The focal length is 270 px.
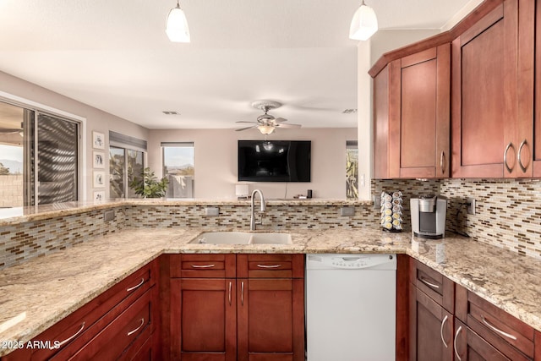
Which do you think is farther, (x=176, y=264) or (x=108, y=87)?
(x=108, y=87)

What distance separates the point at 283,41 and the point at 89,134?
352 centimetres

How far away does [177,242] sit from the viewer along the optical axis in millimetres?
1764

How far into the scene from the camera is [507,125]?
1183 millimetres

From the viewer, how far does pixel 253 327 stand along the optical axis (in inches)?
64.1

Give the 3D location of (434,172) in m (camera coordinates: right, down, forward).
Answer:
(0.99, -0.05, 1.64)

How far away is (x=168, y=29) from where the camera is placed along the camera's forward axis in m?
1.25

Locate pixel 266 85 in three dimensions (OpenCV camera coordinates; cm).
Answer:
(-5, -116, 335)

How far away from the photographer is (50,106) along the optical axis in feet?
11.5

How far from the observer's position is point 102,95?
3.71 meters

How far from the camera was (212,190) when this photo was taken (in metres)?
6.18

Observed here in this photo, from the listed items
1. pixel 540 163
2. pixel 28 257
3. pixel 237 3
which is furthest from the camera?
pixel 237 3

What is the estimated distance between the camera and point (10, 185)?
3057 millimetres

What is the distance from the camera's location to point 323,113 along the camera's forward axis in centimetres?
478

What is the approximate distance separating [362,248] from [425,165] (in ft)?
2.13

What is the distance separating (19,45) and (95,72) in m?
0.72

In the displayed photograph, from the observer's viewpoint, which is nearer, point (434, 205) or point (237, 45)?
point (434, 205)

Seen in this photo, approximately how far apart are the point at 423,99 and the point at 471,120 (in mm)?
332

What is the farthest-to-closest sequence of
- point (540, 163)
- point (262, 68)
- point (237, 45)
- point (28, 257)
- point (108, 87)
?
point (108, 87), point (262, 68), point (237, 45), point (28, 257), point (540, 163)

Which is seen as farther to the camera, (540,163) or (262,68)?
(262,68)

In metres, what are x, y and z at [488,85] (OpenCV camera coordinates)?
(1.04, -0.45, 1.30)

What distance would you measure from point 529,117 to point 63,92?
458 centimetres

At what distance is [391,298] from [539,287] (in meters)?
0.72
